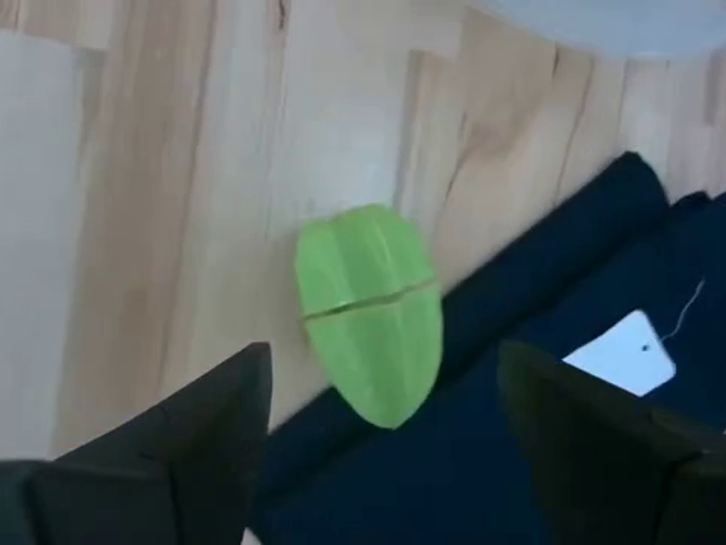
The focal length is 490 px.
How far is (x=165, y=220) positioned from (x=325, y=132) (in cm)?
7.0

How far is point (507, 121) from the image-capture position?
21.2 centimetres

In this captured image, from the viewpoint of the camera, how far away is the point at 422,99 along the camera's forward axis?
202mm

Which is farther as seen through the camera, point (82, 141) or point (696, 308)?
point (696, 308)

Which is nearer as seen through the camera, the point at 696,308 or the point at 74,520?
the point at 74,520

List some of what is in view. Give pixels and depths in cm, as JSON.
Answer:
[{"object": "white label", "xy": [617, 356], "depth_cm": 21.8}]

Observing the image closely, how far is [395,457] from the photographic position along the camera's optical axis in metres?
0.19

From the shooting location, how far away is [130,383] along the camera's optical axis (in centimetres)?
17.7

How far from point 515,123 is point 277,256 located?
0.12m

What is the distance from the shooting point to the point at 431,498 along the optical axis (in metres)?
0.20

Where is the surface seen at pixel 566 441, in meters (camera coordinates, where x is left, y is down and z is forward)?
(-0.033, 0.027, 0.080)

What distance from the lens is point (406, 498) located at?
0.20 metres

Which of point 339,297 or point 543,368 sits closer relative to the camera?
point 543,368

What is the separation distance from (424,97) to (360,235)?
75 mm

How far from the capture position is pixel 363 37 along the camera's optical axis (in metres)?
0.19

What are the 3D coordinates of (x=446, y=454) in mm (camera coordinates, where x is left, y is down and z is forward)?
(-34, 73, 199)

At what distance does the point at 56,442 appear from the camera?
171mm

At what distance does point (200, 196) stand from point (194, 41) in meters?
0.06
